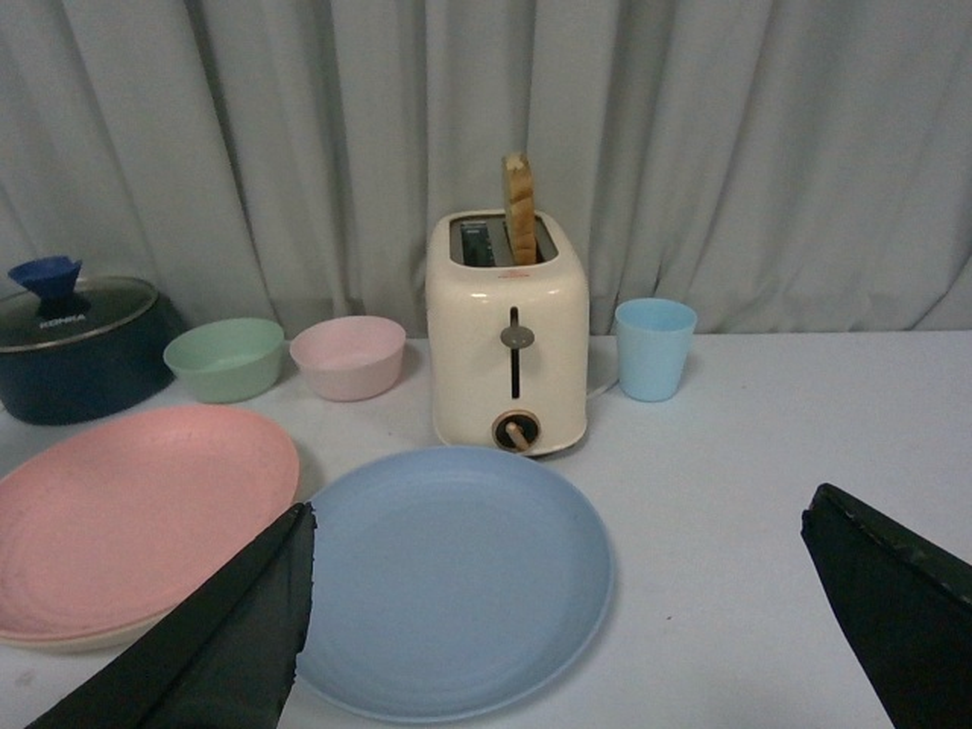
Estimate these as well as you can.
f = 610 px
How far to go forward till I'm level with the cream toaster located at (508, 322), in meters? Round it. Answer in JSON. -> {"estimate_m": 0.33}
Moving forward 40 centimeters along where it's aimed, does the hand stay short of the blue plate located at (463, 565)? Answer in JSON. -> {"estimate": false}
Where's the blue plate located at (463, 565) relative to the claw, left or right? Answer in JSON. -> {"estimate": "left"}
